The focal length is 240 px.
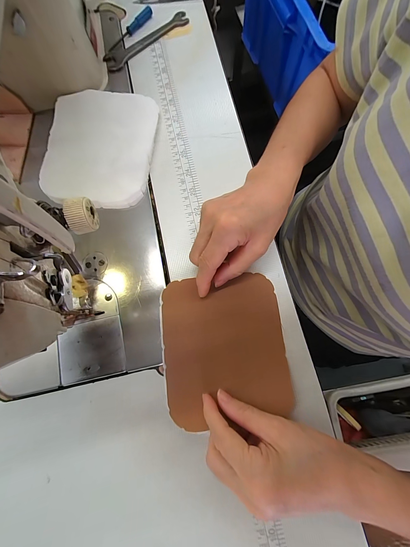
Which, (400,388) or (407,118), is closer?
(407,118)

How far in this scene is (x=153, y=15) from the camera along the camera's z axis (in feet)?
1.090

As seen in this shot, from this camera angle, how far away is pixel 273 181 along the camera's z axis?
0.726 feet

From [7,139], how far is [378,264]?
1.378 feet

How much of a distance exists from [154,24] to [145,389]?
0.456 metres

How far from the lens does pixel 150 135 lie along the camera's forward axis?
29.2cm

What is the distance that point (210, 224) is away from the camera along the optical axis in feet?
0.670

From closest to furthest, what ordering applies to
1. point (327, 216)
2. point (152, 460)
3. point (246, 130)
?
point (152, 460), point (327, 216), point (246, 130)

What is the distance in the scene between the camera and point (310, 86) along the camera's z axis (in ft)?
0.937

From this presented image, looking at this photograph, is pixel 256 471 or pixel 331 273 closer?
pixel 256 471

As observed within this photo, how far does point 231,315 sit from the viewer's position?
24.2 cm

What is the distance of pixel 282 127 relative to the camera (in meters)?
0.269

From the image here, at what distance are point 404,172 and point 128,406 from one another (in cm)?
30.3

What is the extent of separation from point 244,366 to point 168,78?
359mm

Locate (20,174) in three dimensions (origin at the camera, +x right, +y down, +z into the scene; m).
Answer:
(-0.215, -0.115, 0.284)

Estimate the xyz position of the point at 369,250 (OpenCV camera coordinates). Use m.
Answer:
(0.141, -0.019, 0.208)

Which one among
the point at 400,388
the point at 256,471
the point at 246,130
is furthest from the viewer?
the point at 246,130

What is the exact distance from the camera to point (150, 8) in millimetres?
333

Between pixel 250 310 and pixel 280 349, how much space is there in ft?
0.153

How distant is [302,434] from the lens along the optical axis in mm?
180

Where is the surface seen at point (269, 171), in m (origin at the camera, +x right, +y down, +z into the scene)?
(0.061, -0.097, 0.231)

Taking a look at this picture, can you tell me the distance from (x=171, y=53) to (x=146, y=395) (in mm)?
420

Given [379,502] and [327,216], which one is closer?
[379,502]
